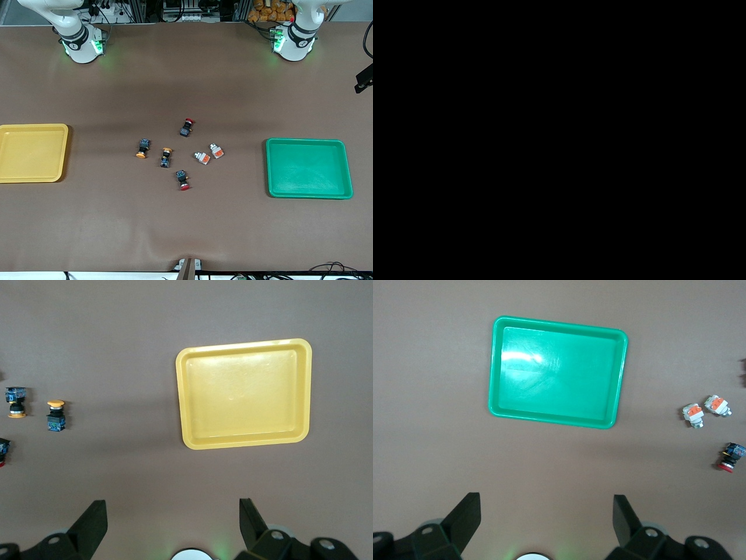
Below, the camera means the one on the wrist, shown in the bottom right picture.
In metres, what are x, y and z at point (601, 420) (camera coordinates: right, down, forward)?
(0.108, -0.004, 0.614)

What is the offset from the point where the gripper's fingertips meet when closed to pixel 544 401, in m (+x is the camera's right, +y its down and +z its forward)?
(-0.035, -0.117, 0.448)

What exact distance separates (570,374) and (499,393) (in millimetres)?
195

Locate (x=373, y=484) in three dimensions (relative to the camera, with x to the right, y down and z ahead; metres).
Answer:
(-0.549, 0.181, 0.657)

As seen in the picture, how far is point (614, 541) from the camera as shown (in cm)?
69.1

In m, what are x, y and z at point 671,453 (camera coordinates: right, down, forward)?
(0.313, 0.088, 0.638)

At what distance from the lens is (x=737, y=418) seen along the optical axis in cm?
62.0

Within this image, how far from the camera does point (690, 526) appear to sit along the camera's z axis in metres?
0.68

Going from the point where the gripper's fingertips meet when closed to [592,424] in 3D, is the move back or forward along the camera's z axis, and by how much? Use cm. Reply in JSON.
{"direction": "forward", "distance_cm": 43.5}

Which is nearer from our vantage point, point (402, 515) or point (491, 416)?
point (491, 416)

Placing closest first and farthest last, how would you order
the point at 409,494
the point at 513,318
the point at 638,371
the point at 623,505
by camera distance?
1. the point at 623,505
2. the point at 513,318
3. the point at 638,371
4. the point at 409,494

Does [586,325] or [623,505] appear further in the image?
[586,325]

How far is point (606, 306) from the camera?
1.858 feet

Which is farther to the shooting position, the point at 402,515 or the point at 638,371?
the point at 402,515

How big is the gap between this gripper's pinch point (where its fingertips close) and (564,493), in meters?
0.52

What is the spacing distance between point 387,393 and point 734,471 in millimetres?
999

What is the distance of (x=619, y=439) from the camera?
63.1 cm

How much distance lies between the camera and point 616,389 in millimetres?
579

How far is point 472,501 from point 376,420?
2.201ft

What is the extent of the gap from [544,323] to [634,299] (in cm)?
23.7

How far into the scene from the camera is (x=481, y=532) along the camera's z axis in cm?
68.7

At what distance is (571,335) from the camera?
579mm

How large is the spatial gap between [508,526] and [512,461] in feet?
0.69

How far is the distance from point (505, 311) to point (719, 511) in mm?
830

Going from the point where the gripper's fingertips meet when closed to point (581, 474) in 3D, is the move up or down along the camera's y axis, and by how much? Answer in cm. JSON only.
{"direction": "down", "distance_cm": 8.7}

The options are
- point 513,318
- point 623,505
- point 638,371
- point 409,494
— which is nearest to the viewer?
point 623,505

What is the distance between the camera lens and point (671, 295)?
560 mm
